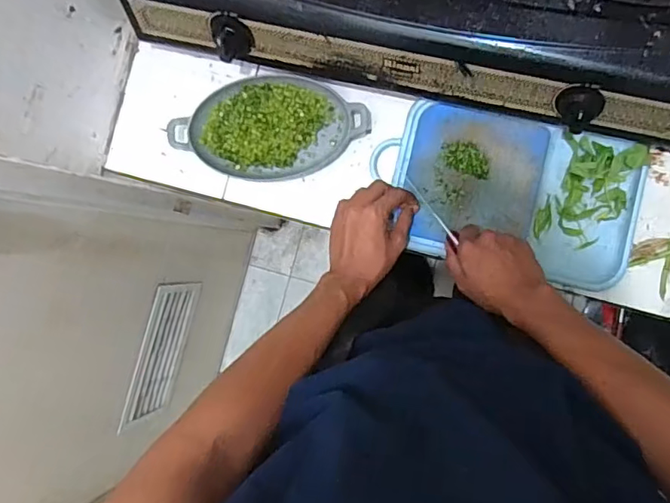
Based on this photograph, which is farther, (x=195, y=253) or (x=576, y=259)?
(x=195, y=253)

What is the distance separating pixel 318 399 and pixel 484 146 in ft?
1.286

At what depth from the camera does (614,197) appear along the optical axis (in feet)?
2.007

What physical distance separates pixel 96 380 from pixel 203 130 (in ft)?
1.879

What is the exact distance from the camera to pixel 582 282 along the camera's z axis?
61.9 centimetres

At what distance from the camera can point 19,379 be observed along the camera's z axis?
90.9cm

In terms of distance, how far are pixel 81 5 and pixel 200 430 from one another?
53.4 centimetres

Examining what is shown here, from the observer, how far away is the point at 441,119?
641 mm

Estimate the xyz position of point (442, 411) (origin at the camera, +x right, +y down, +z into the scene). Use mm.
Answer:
(72, 104, 346)

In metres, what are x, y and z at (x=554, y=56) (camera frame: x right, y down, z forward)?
(0.238, -0.212, 0.539)

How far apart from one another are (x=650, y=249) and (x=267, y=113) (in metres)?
0.511

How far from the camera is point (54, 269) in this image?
2.921 ft

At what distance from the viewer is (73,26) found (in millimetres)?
670

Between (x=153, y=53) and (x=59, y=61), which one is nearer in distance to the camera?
(x=59, y=61)

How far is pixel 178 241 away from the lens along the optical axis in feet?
3.875

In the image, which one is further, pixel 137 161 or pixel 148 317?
pixel 148 317

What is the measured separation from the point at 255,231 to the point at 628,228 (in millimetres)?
1087

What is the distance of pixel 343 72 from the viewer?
0.652m

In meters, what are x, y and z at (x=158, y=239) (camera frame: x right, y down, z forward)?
(-0.332, -0.026, 1.111)

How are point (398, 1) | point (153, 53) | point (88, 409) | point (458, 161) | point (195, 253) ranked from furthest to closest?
point (195, 253) > point (88, 409) > point (153, 53) > point (458, 161) > point (398, 1)

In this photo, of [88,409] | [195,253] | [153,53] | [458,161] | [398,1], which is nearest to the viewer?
[398,1]

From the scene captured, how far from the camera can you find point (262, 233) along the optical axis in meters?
1.527

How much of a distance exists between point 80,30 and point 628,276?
72.6 centimetres
